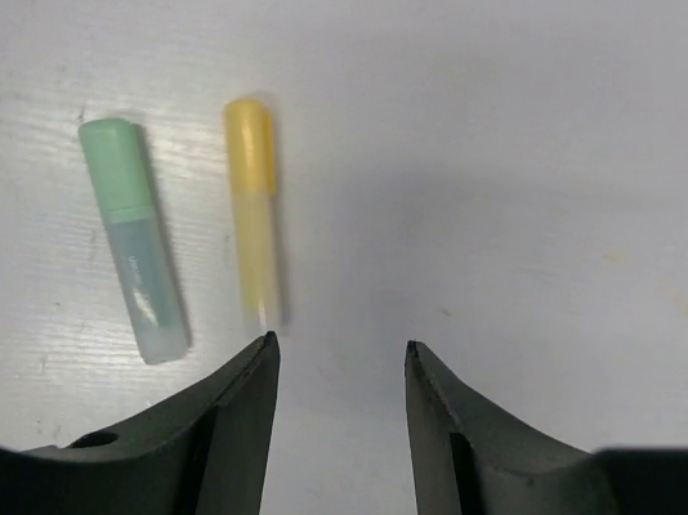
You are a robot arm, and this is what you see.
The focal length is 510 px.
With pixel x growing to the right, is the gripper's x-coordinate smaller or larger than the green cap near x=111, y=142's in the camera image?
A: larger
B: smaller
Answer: A
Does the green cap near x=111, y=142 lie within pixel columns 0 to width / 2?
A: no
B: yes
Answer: B
